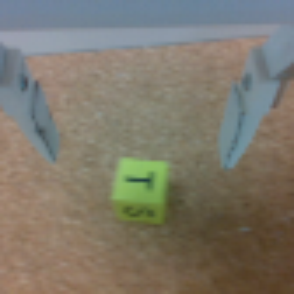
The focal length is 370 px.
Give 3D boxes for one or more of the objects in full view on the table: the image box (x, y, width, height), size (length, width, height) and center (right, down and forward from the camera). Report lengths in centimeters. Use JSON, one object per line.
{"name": "yellow letter cube", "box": [112, 158, 56, 66], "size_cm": [5.8, 3.7, 3.4], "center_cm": [-0.2, 2.6, 27.8]}

